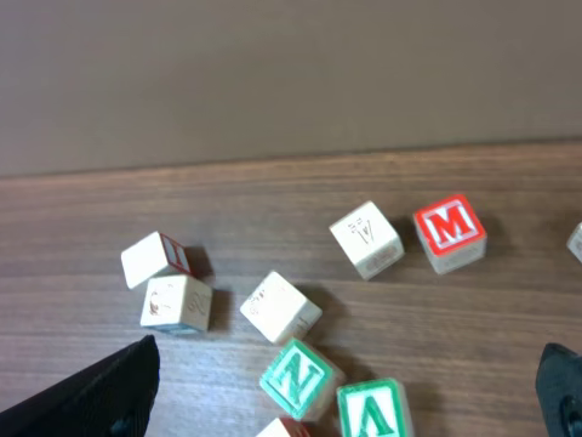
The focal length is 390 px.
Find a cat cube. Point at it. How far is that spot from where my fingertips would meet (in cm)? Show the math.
Where the fingertips would meet: at (347, 361), depth ≈ 9.5 cm
Cat cube: at (277, 308), depth ≈ 22.1 cm
Ahead = object depth - fingertip depth = 22.1 - 9.5 = 12.6 cm
Right of the fingertips ≈ -4.0 cm
Down from the fingertips ≈ 1.7 cm
Total distance = √(ahead² + right² + down²) = √(12.6² + (-4.0)² + 1.7²) = 13.3 cm
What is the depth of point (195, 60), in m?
0.23
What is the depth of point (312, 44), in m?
0.21
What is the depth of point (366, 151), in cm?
29.2
